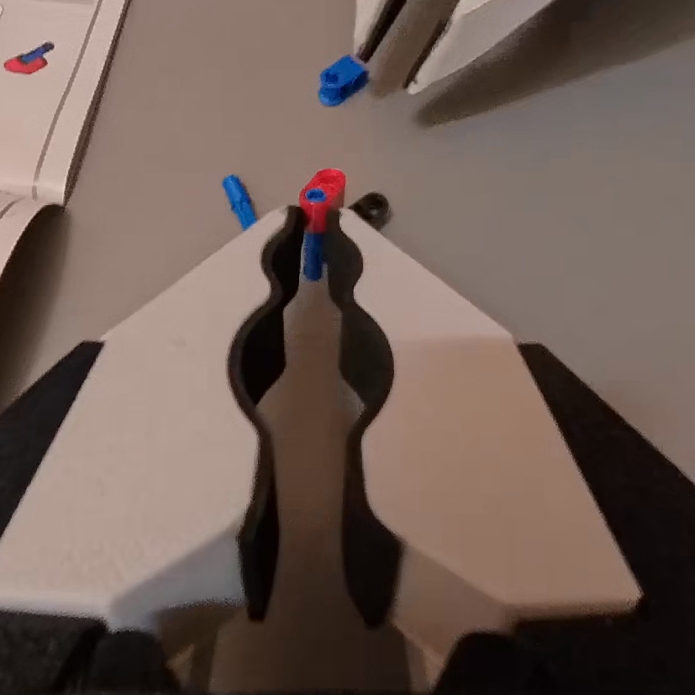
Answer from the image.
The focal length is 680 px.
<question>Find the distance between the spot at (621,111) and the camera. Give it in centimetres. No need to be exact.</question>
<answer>20 centimetres.</answer>
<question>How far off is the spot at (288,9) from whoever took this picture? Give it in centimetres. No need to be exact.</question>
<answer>20 centimetres.</answer>
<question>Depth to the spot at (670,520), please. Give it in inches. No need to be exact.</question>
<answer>3 inches.</answer>
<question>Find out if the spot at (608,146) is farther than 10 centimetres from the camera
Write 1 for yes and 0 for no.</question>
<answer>1</answer>
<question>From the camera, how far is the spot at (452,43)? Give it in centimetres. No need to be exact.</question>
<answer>16 centimetres.</answer>
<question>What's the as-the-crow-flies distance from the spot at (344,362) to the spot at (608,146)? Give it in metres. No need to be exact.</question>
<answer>0.13 metres.</answer>
